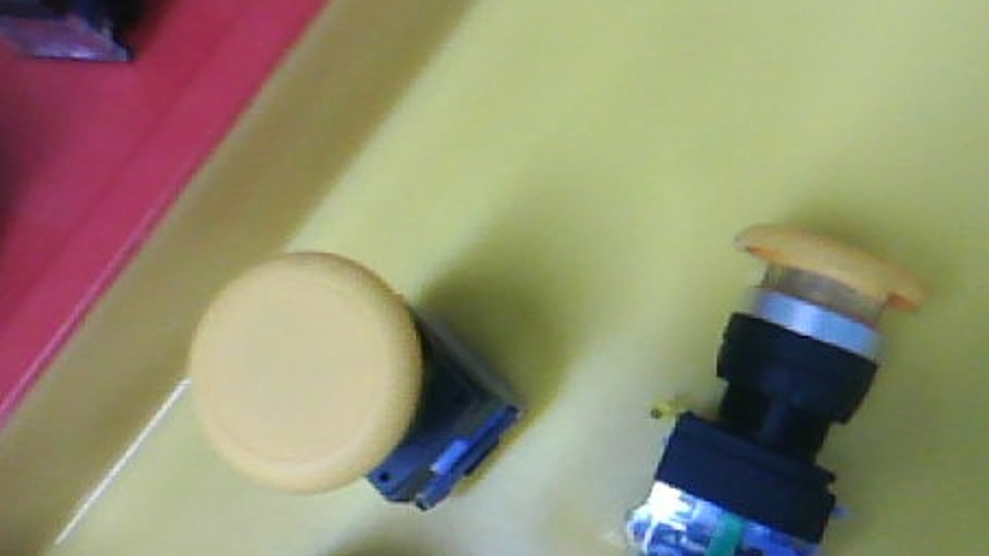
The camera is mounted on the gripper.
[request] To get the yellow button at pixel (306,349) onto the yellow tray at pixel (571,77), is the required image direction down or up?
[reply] up
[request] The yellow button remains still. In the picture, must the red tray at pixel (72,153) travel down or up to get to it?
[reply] down
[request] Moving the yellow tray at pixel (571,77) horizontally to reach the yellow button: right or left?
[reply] left
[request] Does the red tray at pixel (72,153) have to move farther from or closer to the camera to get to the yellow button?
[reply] closer
